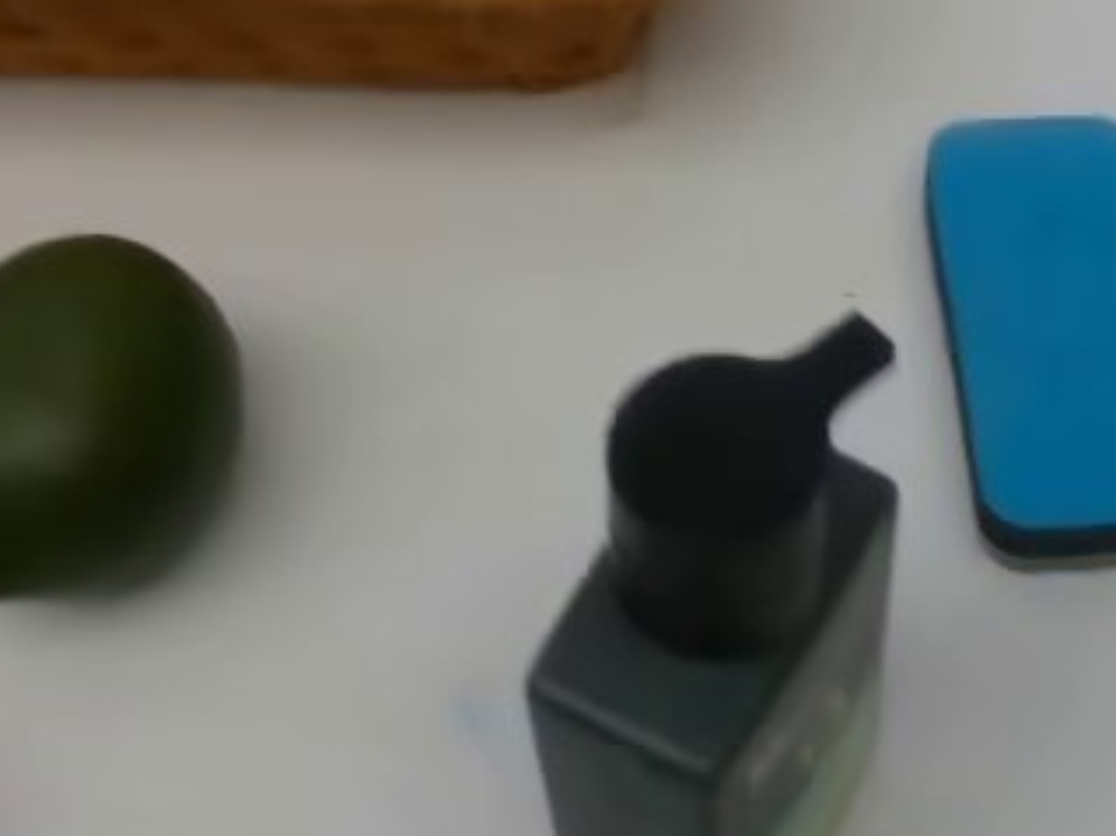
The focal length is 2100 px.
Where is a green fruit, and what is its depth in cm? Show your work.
Location: (71, 438)
Edges: (73, 239), (73, 589)
Size in the image = 589 − 239 = 350 px
Physical size ≈ 6.6 cm
Distance = focal length × physical size / size in the image = 2100 × 6.6 / 350 = 39.6 cm
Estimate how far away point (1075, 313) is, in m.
0.451
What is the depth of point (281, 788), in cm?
39.9
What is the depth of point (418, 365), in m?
0.449
